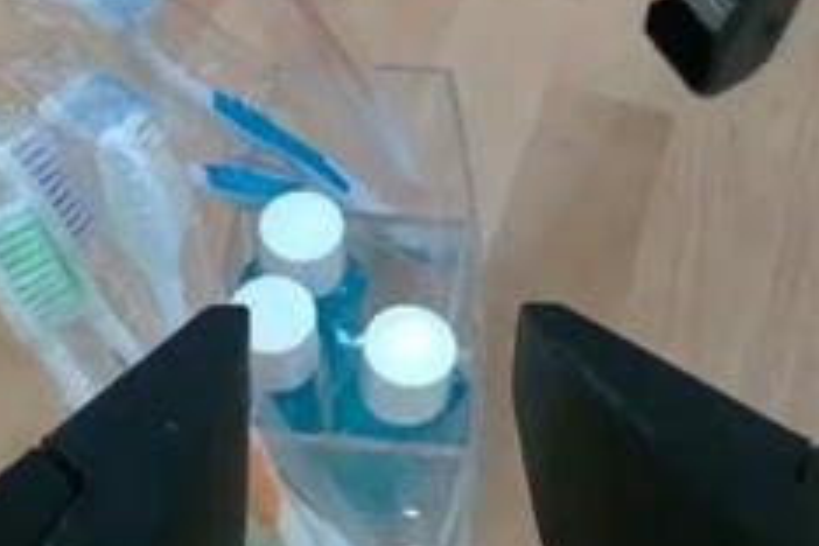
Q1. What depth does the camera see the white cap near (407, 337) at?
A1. 273 millimetres

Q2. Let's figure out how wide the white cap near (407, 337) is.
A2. 22 millimetres

